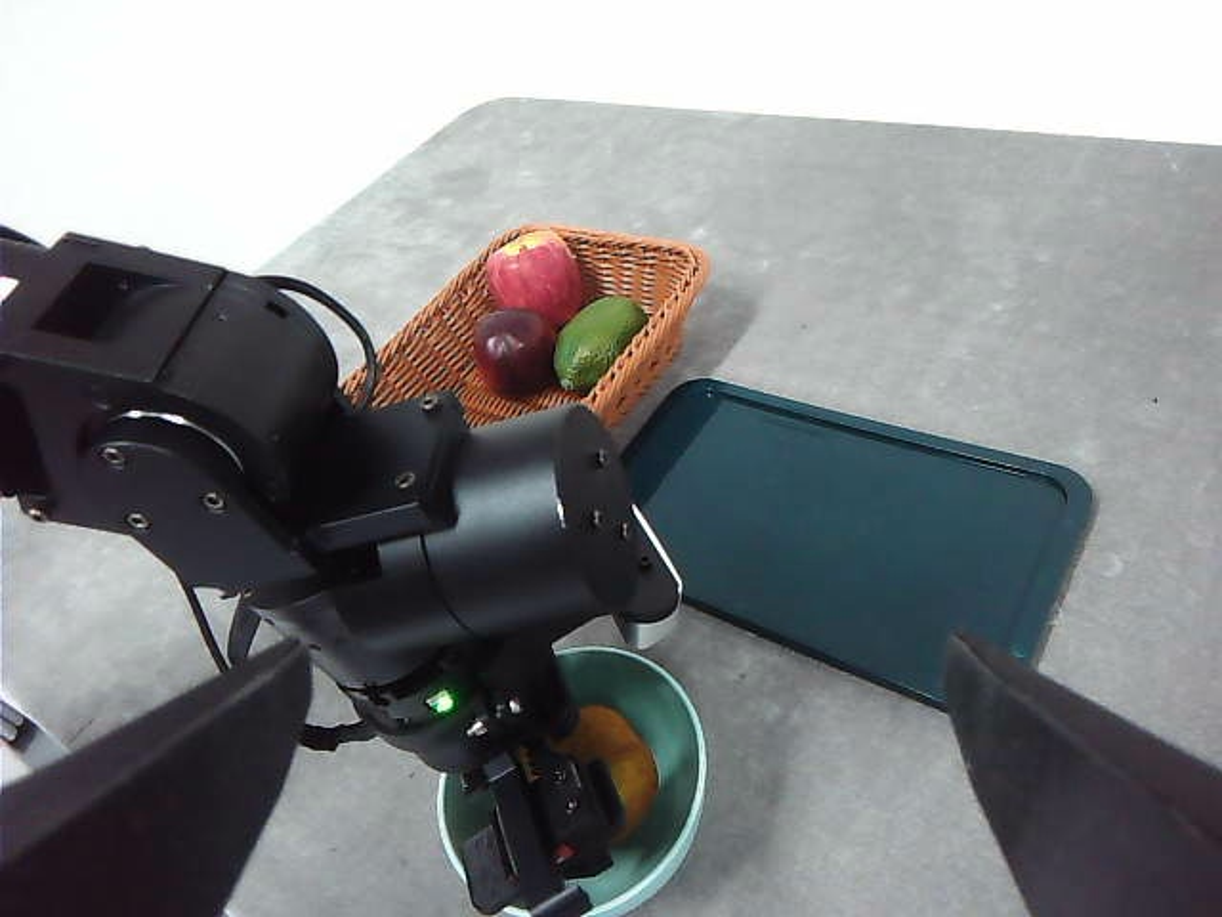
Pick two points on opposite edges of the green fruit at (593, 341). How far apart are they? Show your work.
Physical size ≈ 7.4 cm
Edge pixels: (558, 377), (632, 303)
Size in pixels = √((632 − 558)² + (377 − 303)²) = 105 px
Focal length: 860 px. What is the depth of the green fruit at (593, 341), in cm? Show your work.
Distance from the camera = focal length × physical size ÷ size in pixels = 860 × 7.4 ÷ 105 = 60.6 cm
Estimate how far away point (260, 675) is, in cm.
10.9
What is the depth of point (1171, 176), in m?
0.653
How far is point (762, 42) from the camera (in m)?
0.825
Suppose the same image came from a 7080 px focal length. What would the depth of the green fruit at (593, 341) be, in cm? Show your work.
Distance from the camera = focal length × physical size ÷ size in pixels = 7080 × 7.4 ÷ 105 = 499.0 cm
